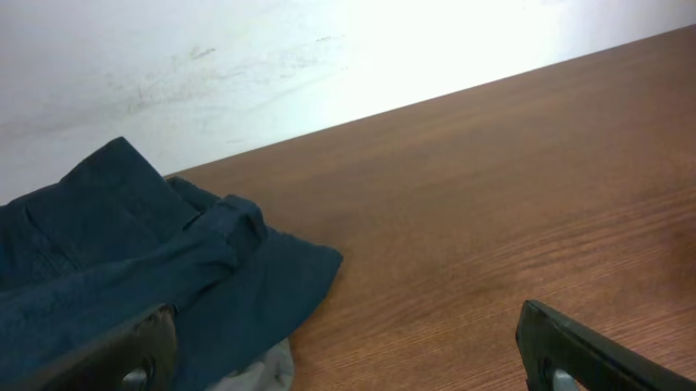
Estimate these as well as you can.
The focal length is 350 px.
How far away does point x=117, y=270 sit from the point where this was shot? 19.9 cm or so.
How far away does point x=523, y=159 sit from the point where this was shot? 44.0 cm or so.
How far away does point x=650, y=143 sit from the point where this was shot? 41.9 cm or so.
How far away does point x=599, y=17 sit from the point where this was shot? 65.5 cm or so.
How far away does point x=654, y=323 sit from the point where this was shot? 24.7 cm or so.
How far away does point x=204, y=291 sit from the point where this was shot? 23.9 cm or so.
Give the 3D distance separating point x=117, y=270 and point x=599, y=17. About 84.3 cm, straight-line.
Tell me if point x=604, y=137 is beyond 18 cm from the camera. Yes
